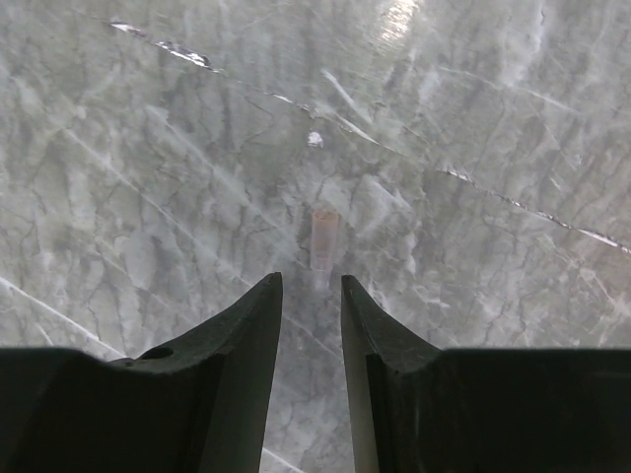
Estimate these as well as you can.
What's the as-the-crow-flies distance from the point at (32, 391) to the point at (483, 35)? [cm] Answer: 14.4 centimeters
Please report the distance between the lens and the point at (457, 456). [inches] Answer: 1.1 inches
